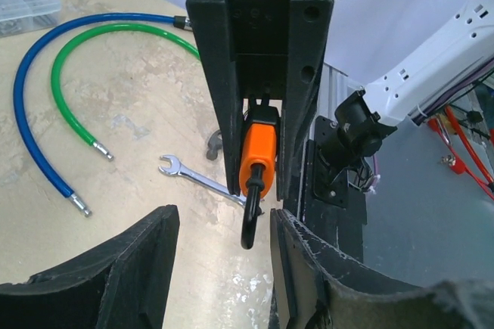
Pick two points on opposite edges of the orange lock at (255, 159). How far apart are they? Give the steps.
True span ≈ 1.9 cm
Endpoints: (241, 158), (274, 161)
Span in the image = √((274 − 241)² + (161 − 158)²) = 33 px
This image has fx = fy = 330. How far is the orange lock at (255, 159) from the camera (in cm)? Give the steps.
Distance = focal length × true span ÷ span in the image = 330 × 1.9 ÷ 33 = 19.0 cm
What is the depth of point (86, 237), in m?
0.383
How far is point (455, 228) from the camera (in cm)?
65.8
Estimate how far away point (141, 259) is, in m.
0.092
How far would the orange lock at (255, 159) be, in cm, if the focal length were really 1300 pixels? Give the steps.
Distance = focal length × true span ÷ span in the image = 1300 × 1.9 ÷ 33 = 74.8 cm
